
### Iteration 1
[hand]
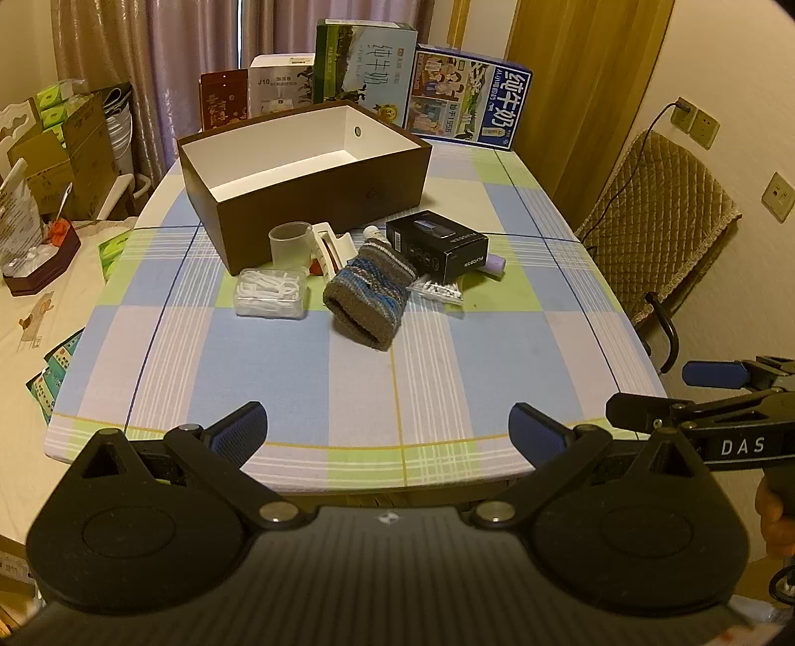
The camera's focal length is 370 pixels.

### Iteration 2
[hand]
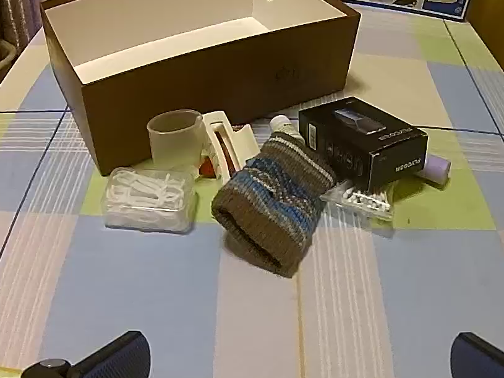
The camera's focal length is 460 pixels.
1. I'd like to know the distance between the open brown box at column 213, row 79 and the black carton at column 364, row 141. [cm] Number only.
17.1
